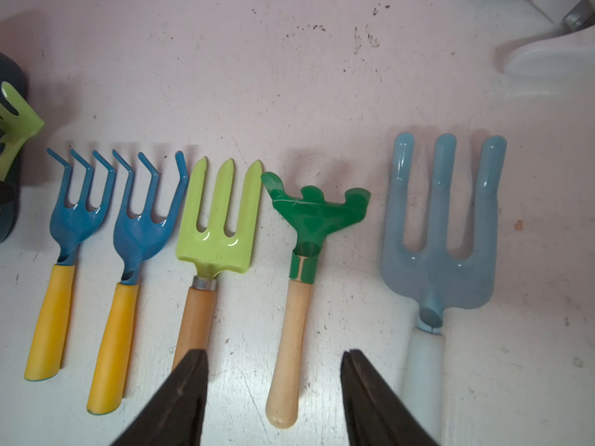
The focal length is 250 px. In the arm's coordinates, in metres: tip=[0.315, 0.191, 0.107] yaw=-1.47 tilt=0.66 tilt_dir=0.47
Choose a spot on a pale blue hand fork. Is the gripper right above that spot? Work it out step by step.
Pale blue hand fork: pixel (443, 281)
Spot straight below the gripper: (317, 315)
Error right in the picture ≈ 0.082 m
Error up in the picture ≈ 0.027 m
Picture right, in the arm's axes = (cos(yaw), sin(yaw)) = (cos(-1.47), sin(-1.47)) = (0.101, -0.995)
Picture up, in the arm's axes = (-sin(yaw), cos(yaw)) = (0.995, 0.101)
Move = error right × picture right + error up × picture up = 0.082 × (0.101, -0.995) + 0.027 × (0.995, 0.101) = (0.035, -0.079) m
Target = tip + move = (0.315, 0.191) + (0.035, -0.079) = (0.350, 0.112) m
Length of the move = √(0.035² + (-0.079)²) = 0.086 m
Lined up (within 0.02 m)? 0.086 ≥ 0.02, so no
